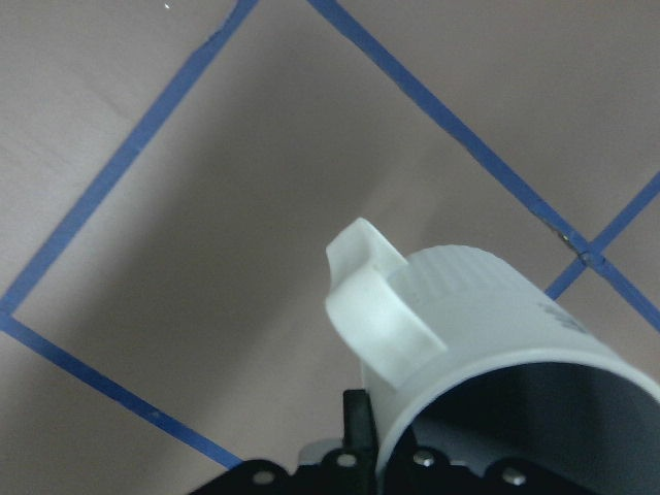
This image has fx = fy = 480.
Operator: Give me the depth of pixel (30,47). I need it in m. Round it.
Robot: It's about 0.21 m away.
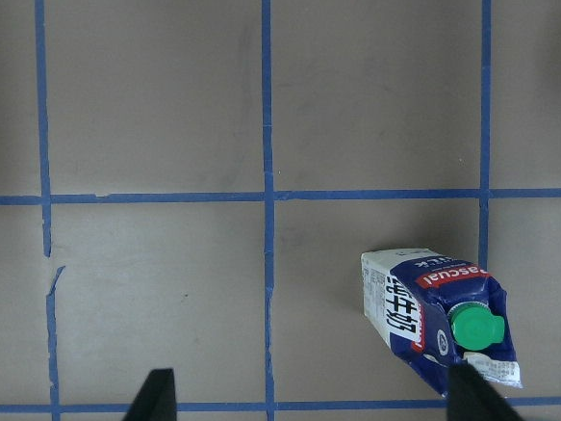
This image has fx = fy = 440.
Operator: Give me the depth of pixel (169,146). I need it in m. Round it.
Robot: It's about 0.49 m away.
